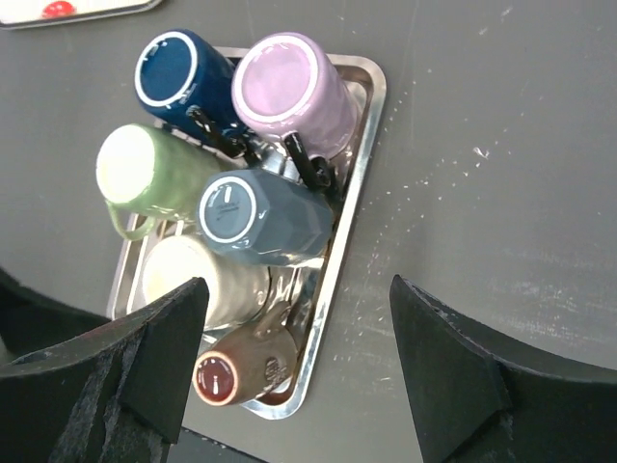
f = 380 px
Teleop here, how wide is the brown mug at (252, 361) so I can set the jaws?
5.9 cm
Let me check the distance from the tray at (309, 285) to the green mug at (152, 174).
17.2 cm
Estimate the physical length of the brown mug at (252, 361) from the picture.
9.6 cm
